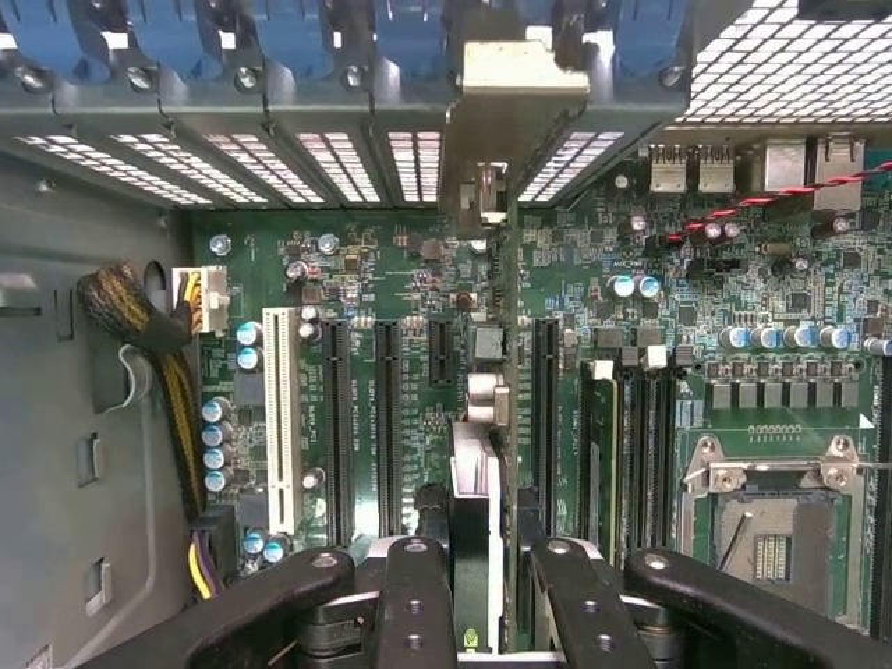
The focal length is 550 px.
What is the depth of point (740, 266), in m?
0.204
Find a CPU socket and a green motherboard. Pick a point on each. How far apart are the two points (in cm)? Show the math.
CPU socket: pixel (781, 535), depth ≈ 22.3 cm
Green motherboard: pixel (406, 279), depth ≈ 21.5 cm
Gap across the image ≈ 18.6 cm
Depth gap = 22.3 - 21.5 = 0.8 cm
Distance = √(gap across the image² + depth gap²) = √(18.6² + 0.8²) = 18.6 cm
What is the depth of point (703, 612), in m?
0.089
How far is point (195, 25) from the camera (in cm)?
9.0
